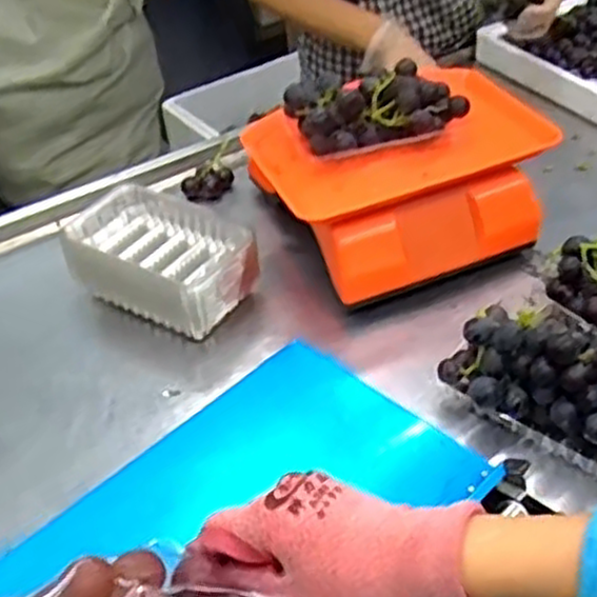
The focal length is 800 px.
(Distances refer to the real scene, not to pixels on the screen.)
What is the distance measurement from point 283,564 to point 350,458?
0.432ft

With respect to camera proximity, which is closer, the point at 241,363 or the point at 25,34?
the point at 241,363

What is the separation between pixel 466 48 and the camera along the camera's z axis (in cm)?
132.7

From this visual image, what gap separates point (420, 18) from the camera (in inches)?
48.74

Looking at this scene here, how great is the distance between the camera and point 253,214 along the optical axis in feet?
3.355

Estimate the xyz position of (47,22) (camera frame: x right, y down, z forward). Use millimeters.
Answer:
(-723, -796, 2302)

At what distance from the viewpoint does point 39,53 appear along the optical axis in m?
2.329

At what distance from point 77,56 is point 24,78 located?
175 mm

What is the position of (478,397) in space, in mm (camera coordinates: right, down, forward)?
(156, 86, 687)

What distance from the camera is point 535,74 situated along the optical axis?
1.206 meters

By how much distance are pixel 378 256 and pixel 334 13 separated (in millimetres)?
513

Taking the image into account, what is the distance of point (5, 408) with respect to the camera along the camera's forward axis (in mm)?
769

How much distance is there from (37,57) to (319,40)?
1.348 metres

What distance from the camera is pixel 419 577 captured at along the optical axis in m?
0.338

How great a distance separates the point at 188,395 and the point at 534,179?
604 mm

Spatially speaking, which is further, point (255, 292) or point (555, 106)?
point (555, 106)

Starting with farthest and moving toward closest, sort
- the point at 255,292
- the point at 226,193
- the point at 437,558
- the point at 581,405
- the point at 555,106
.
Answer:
1. the point at 555,106
2. the point at 226,193
3. the point at 255,292
4. the point at 581,405
5. the point at 437,558

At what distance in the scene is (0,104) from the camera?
2.354 m

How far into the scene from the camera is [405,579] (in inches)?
13.43

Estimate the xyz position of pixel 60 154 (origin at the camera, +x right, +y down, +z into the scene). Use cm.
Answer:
(-72.8, -44.1, 243.9)

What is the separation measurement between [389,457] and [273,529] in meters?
0.139

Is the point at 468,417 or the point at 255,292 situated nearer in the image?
the point at 468,417

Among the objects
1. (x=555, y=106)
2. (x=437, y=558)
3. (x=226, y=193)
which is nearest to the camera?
(x=437, y=558)
